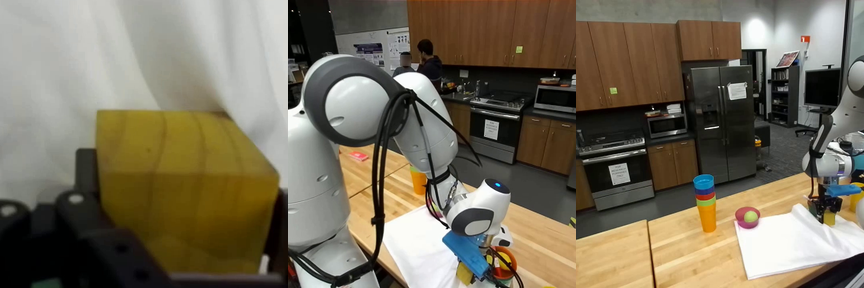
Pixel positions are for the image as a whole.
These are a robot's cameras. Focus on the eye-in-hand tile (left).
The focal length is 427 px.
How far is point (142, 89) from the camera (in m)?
0.19
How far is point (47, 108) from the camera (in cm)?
18.5
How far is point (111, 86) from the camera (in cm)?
18.6
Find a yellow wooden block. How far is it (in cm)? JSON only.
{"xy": [180, 201], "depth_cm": 13.0}
